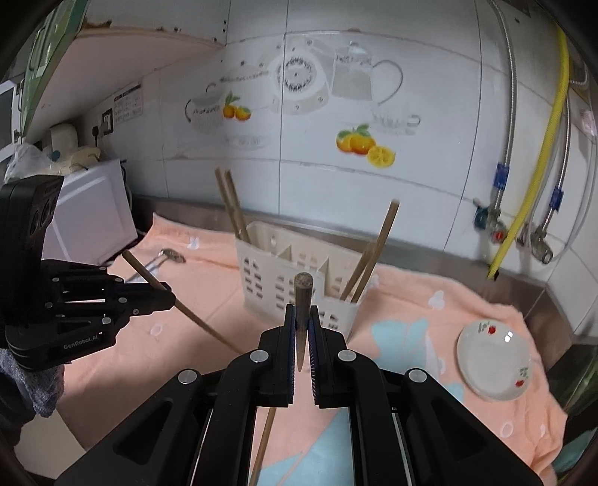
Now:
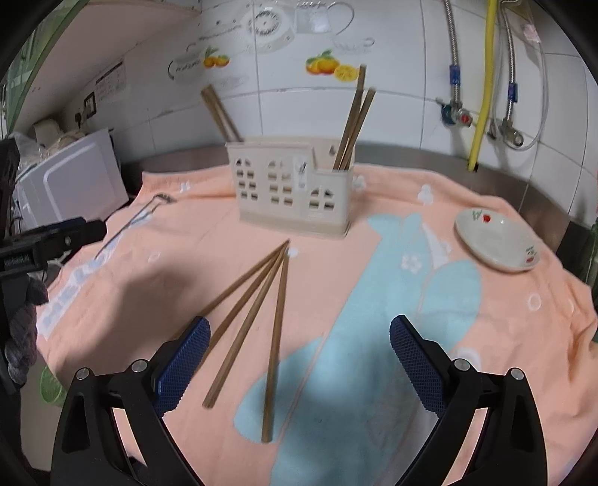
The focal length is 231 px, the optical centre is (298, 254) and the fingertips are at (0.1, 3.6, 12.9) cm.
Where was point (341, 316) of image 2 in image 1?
[321, 439]
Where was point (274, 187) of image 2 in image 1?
[280, 297]
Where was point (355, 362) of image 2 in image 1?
[323, 481]
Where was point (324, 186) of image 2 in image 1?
[330, 311]
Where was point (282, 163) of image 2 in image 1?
[291, 281]
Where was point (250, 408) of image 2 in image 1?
out of view
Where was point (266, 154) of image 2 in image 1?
[275, 266]
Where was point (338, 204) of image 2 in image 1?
[341, 327]
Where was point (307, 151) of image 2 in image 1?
[318, 274]
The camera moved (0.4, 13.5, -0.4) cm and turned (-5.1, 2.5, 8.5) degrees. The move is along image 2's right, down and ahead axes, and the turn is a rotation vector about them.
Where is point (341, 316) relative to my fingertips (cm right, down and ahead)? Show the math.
Match in image 1: (321, 439)
Lens distortion: too large to triangulate
Depth ≈ 24.0 cm
Right of the camera ≈ 4.7 cm
Down from the camera ≈ 6.7 cm
Offset = (right, down, depth) - fingertips = (4.7, 6.7, 24.0) - (0.1, 3.6, 12.9) = (4.6, 3.1, 11.1) cm
Between the fingers? no
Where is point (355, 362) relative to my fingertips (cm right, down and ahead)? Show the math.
Match in image 1: (323, 481)
Lens distortion: too large to triangulate
Depth ≈ 19.6 cm
Right of the camera ≈ 5.5 cm
Down from the camera ≈ 10.3 cm
Offset = (right, down, depth) - fingertips = (5.5, 10.3, 19.6) - (0.1, 3.6, 12.9) = (5.4, 6.7, 6.7) cm
Between the fingers? no
